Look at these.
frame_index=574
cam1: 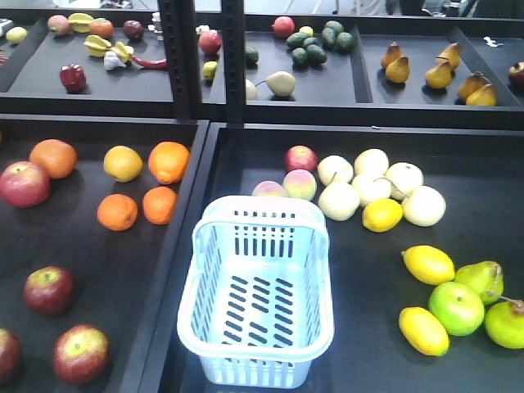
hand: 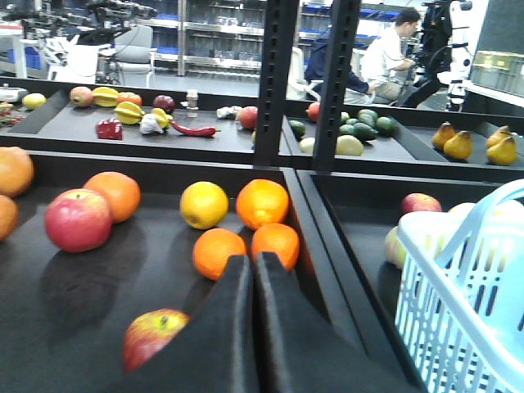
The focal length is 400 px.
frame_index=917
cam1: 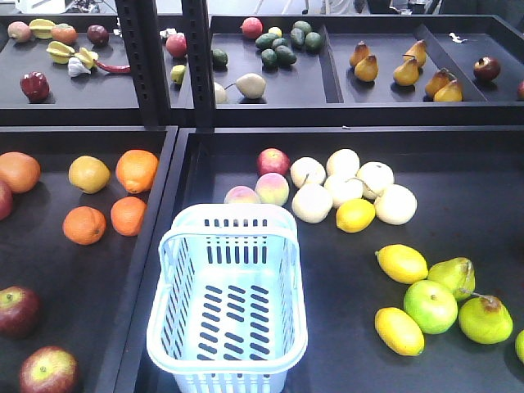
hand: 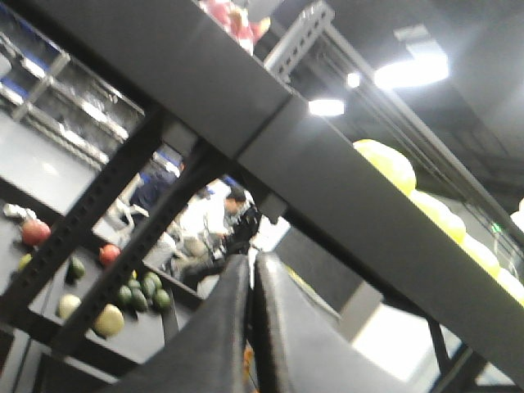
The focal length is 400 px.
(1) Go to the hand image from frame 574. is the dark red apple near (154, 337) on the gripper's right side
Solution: no
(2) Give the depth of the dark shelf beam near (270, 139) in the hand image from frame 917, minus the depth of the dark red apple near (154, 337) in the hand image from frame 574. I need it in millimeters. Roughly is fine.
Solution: 69 mm
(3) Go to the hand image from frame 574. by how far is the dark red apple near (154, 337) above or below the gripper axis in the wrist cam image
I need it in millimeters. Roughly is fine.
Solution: down 197 mm
